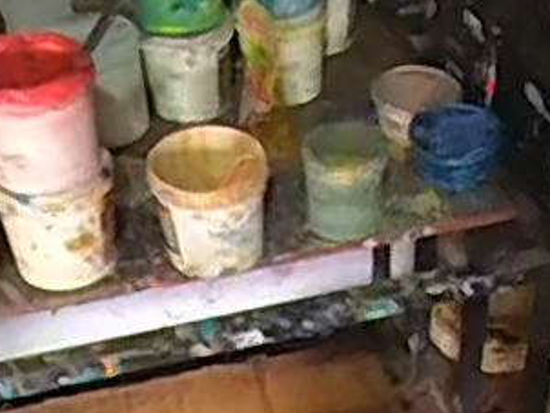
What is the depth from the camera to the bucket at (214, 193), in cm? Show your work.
Edges: (207, 124), (207, 279)
True span across the line of sight ≈ 17.1 cm
Span in the image = 279 - 124 = 155 px
Focal length ≈ 1030 px
Depth = focal length · true span / span in the image = 1030 · 17.1 / 155 = 113.6 cm
